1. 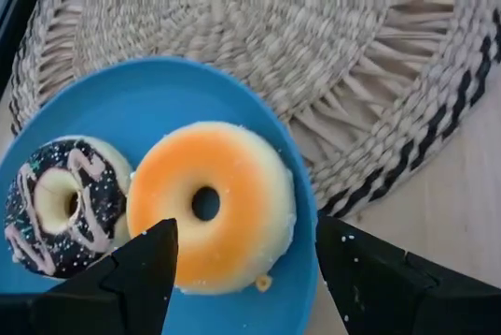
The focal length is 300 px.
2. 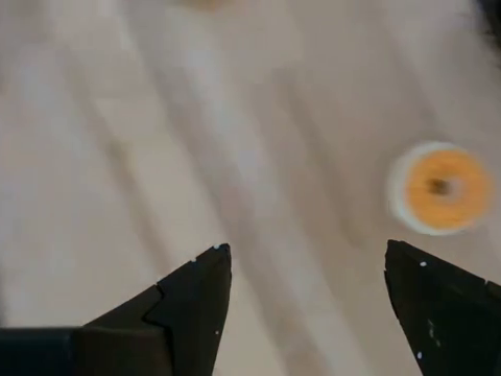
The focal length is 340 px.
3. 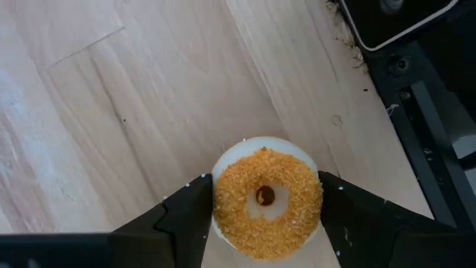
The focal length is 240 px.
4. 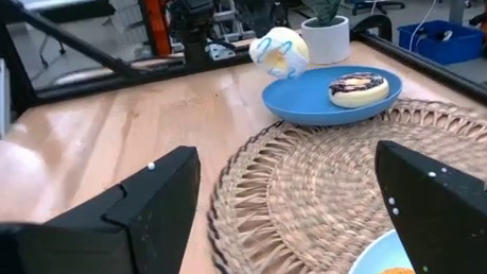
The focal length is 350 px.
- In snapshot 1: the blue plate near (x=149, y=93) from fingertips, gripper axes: left 5.1 cm, up 3.7 cm, forward 9.1 cm
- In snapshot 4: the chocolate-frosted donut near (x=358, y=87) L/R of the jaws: right
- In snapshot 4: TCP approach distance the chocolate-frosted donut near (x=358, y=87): 34.5 cm
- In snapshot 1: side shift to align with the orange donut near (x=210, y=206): left 1.3 cm
